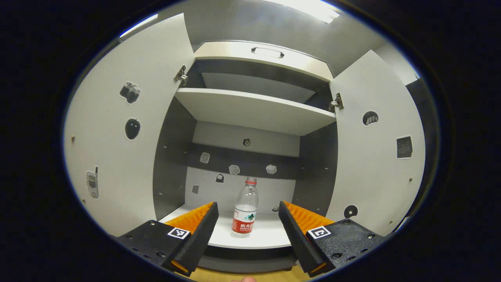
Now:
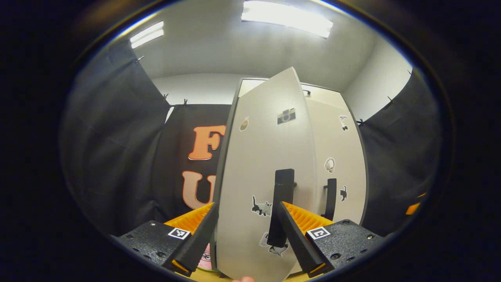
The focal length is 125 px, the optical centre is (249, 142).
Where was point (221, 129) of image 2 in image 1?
hidden
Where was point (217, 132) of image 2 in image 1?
hidden
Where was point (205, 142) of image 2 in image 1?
hidden
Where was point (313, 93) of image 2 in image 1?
[288, 55]
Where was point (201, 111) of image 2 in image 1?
hidden
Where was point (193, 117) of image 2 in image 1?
hidden
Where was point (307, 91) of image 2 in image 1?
[281, 53]
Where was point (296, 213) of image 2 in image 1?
on the gripper
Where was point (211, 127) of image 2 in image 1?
hidden
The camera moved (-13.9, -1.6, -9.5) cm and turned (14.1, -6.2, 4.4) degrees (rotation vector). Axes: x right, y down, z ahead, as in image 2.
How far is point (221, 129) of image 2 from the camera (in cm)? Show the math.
Match in image 1: hidden, so can't triangulate
Depth by eye ≈ 87.1 cm
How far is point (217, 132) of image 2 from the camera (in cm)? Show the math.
Match in image 1: hidden, so can't triangulate
Depth by eye ≈ 86.3 cm
